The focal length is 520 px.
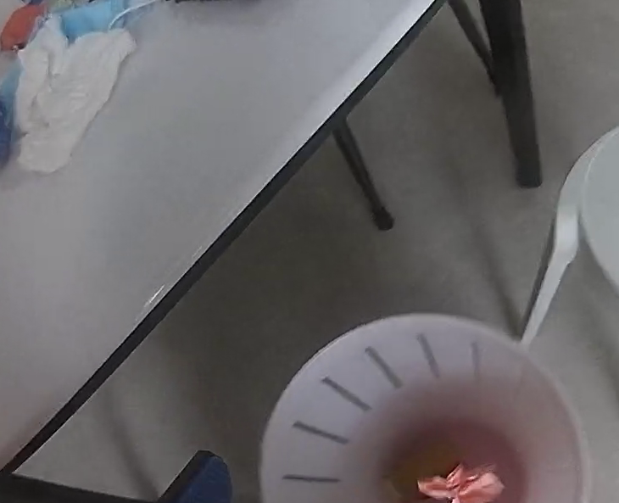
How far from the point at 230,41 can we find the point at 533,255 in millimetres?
793

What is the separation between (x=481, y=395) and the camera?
47.8 centimetres

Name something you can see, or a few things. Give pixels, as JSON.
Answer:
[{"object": "pink crumpled wrapper", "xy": [461, 487]}]

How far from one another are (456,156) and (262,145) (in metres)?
0.91

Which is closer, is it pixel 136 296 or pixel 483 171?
pixel 136 296

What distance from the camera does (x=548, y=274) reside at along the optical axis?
56.4cm

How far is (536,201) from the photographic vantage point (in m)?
0.95

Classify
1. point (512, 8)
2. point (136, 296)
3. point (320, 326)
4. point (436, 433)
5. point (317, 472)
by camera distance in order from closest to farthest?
point (136, 296), point (317, 472), point (436, 433), point (512, 8), point (320, 326)

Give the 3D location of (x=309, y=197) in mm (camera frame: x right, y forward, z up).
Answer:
(-1, 1147, 118)

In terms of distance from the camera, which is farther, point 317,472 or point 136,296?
point 317,472

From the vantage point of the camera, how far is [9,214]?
11.77 inches

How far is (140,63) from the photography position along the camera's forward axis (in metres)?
0.31

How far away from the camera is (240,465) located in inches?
37.49

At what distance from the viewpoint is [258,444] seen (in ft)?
3.14

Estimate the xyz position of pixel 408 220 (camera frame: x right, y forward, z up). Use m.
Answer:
(0.197, 1.037, 0.064)

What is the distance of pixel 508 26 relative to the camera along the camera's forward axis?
623mm

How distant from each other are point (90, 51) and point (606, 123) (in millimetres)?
1031

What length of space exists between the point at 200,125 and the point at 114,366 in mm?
120
